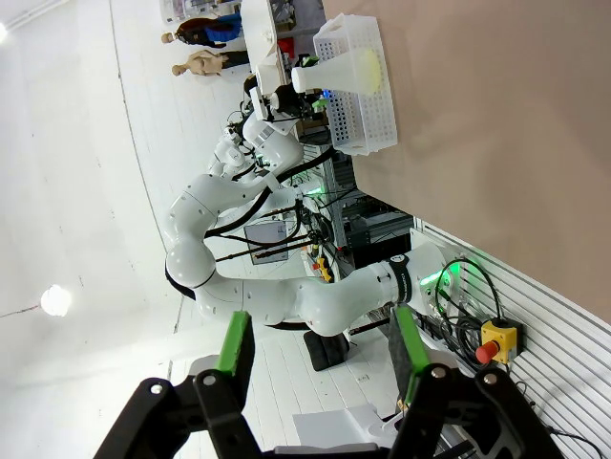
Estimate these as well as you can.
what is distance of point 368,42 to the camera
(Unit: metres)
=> 0.591 metres
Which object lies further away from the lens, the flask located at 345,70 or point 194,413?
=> the flask located at 345,70
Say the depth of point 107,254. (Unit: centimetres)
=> 413.4 centimetres
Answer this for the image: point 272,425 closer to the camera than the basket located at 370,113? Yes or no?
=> no
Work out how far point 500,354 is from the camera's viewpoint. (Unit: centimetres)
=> 59.0 centimetres
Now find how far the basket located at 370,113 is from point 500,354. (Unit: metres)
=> 0.543 metres
